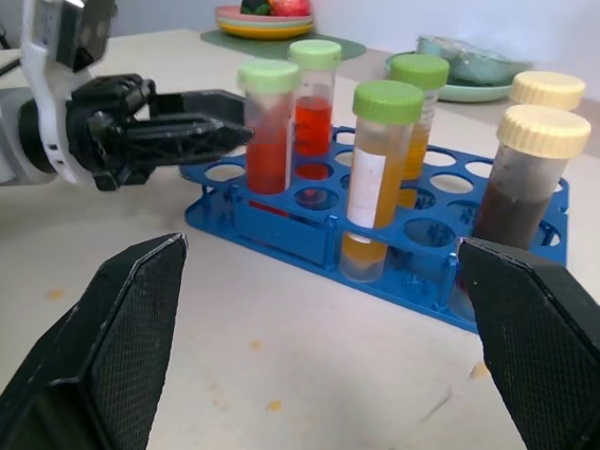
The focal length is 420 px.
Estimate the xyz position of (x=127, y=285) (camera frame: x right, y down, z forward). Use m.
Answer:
(-0.029, 0.010, 0.069)

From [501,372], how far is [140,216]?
0.937 feet

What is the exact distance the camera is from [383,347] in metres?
0.228

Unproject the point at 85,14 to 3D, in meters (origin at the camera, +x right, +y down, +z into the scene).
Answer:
(-0.101, -0.099, 0.192)

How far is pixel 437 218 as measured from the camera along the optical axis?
25.0 centimetres

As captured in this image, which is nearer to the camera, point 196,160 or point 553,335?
point 553,335

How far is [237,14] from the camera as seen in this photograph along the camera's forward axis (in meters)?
0.782

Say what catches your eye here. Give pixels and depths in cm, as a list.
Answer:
- rack (299, 230): 25.9 cm

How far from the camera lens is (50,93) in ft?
0.685

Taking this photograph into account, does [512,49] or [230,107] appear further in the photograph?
[512,49]

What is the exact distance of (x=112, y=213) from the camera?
0.317 metres

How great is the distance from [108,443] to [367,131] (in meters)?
0.178

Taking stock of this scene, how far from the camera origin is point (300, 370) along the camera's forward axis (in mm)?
213

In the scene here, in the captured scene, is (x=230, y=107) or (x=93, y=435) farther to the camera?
(x=230, y=107)

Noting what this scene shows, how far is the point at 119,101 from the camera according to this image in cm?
22.2

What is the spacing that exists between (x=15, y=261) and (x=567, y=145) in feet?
1.040

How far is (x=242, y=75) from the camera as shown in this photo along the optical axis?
222mm

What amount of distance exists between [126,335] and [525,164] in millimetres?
177
